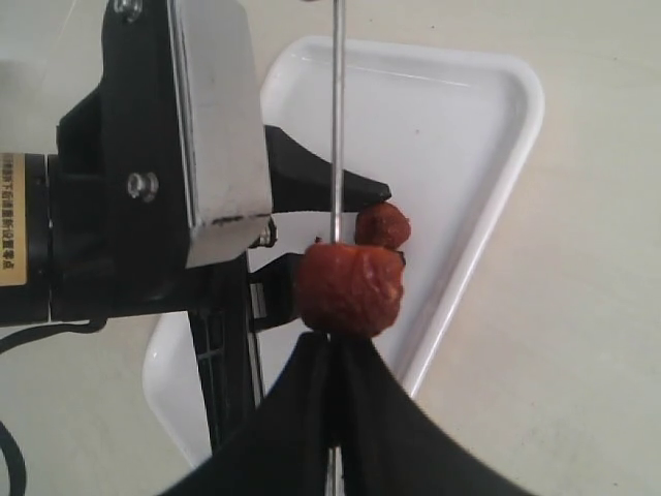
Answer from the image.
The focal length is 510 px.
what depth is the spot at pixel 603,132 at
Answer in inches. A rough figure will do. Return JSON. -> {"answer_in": 8}
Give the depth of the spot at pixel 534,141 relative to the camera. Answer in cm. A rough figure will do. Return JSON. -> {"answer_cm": 21}
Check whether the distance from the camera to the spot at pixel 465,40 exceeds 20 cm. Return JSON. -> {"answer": true}
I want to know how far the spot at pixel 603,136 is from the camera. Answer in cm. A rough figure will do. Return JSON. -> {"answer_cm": 20}
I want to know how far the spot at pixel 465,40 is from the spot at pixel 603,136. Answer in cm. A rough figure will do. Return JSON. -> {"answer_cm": 9}
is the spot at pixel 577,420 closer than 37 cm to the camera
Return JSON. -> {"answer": true}
